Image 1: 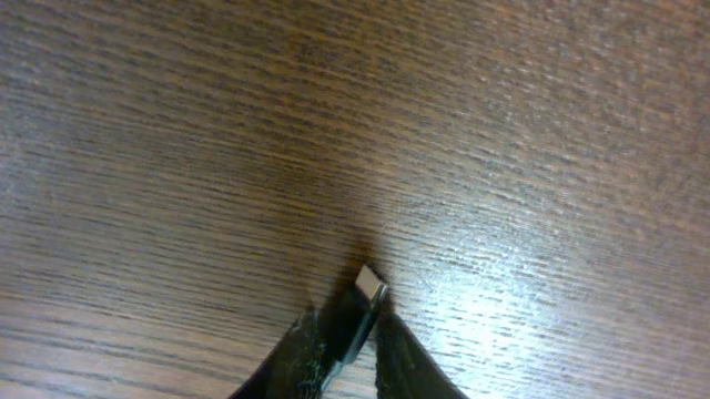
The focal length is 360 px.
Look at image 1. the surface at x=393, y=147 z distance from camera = 8.1cm
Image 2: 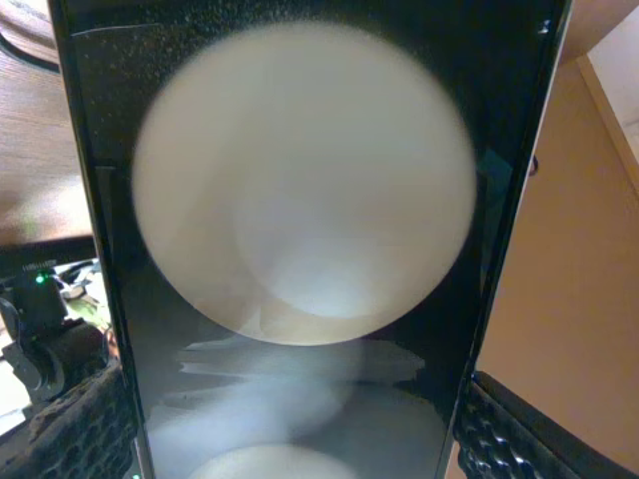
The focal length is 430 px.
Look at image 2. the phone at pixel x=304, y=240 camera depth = 7.3cm
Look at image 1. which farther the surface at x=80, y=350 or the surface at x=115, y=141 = The surface at x=80, y=350
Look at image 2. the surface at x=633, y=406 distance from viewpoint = 78.4cm
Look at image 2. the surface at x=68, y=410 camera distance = 7.0cm
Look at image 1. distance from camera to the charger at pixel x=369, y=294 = 9.0cm
